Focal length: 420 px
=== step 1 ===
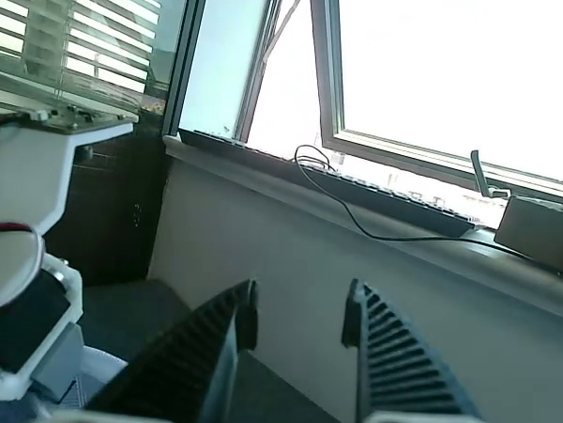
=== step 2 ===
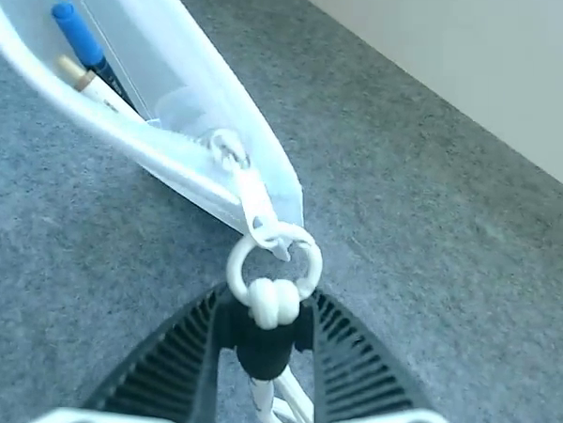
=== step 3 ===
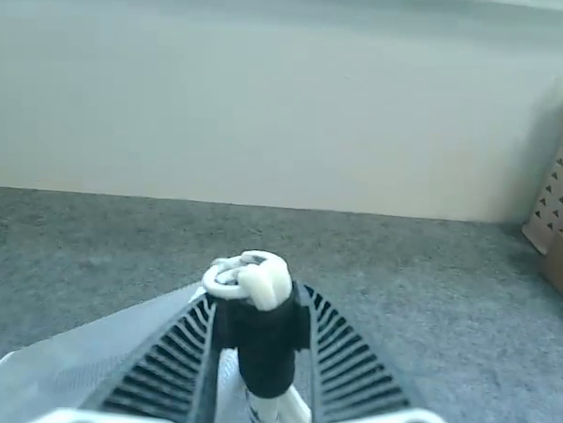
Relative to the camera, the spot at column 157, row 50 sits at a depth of 40.8 cm.
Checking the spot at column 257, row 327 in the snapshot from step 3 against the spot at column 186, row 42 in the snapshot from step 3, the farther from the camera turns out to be the spot at column 186, row 42 in the snapshot from step 3.
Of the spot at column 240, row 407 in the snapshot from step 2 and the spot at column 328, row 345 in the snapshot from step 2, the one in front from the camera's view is the spot at column 328, row 345 in the snapshot from step 2.
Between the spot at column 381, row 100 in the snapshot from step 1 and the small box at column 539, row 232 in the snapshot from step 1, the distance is 48.5 cm.
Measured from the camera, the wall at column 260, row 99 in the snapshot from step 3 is 44.0 cm away.
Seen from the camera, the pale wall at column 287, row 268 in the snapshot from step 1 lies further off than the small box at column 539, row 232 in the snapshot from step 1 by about 21.7 cm.
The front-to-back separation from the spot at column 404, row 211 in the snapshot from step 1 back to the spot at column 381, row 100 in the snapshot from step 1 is 35.9 cm.
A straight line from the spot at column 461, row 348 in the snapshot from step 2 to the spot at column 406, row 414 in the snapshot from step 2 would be 23.0 cm long.
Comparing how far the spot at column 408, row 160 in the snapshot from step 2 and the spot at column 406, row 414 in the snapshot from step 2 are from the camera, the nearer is the spot at column 406, row 414 in the snapshot from step 2.
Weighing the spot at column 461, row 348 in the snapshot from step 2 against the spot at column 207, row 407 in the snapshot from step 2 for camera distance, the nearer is the spot at column 207, row 407 in the snapshot from step 2.
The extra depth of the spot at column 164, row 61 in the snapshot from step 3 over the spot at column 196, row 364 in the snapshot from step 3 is 32.0 cm.
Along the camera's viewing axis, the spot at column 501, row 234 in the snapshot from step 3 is 50.8 cm out.
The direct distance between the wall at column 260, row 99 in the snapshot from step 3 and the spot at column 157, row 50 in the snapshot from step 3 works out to 10.8 cm.
